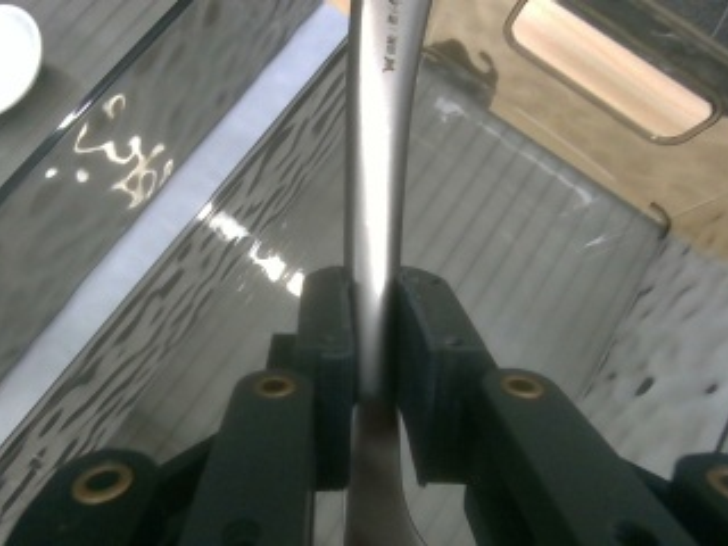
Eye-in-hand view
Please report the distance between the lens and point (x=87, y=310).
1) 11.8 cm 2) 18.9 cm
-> 2
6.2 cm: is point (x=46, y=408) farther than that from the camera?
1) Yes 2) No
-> 1
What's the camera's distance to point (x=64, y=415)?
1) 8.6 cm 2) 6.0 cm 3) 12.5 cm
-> 3
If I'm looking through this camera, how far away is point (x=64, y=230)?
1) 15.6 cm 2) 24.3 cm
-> 1
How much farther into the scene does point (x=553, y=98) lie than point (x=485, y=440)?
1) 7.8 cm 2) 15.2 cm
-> 2
